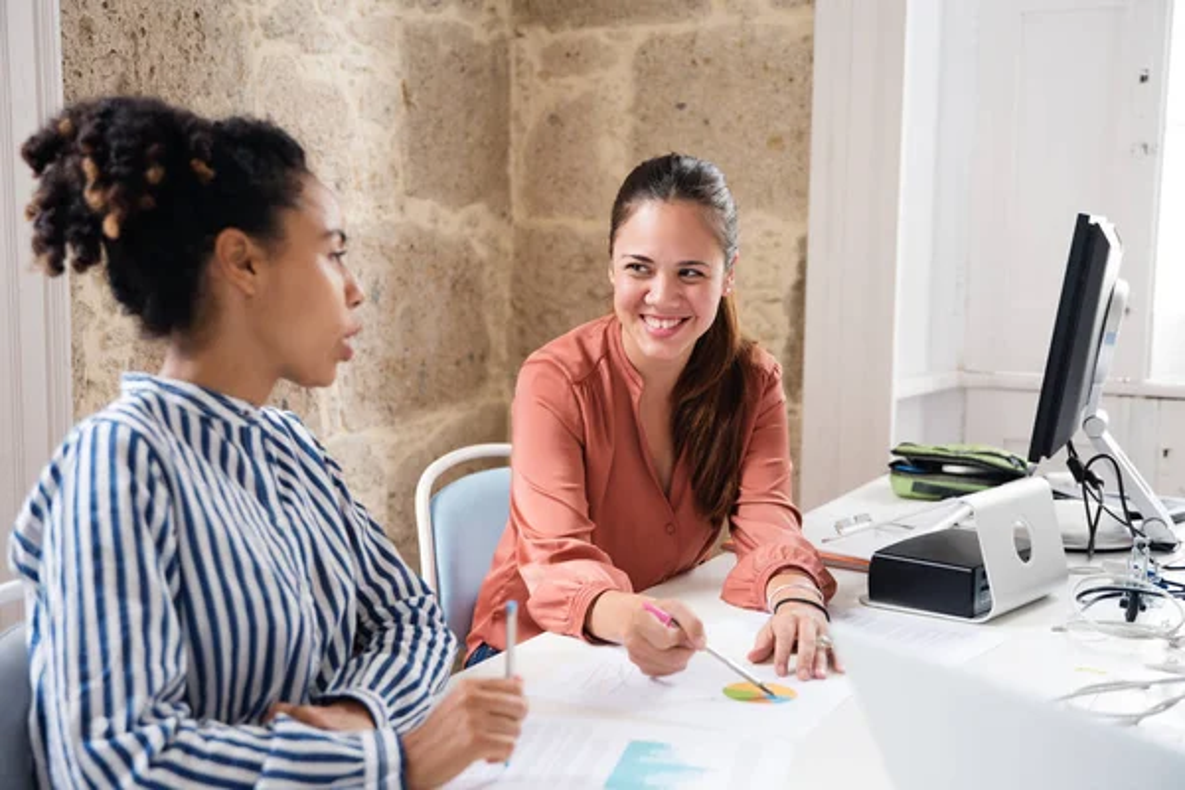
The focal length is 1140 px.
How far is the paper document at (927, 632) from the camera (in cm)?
152.1
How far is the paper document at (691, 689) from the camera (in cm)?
128.0
